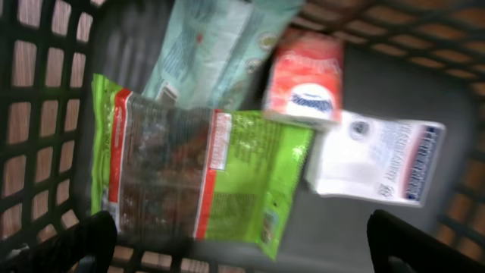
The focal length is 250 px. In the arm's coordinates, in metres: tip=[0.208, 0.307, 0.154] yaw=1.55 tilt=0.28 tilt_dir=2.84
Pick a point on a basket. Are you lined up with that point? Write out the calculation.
Basket: at (414, 70)
Going straight down, the gripper lands at: (231, 153)
Error right in the picture ≈ 0.168 m
Error up in the picture ≈ 0.069 m
Picture right, in the arm's axes = (cos(yaw), sin(yaw)) = (cos(1.55), sin(1.55)) = (0.021, 1.000)
Picture up, in the arm's axes = (-sin(yaw), cos(yaw)) = (-1.000, 0.021)
Move = error right × picture right + error up × picture up = 0.168 × (0.021, 1.000) + 0.069 × (-1.000, 0.021) = (-0.065, 0.169) m
Target = tip + move = (0.208, 0.307) + (-0.065, 0.169) = (0.143, 0.476) m
Length of the move = √((-0.065)² + 0.169²) = 0.181 m
Lined up (within 0.02 m)? 0.181 ≥ 0.02, so no
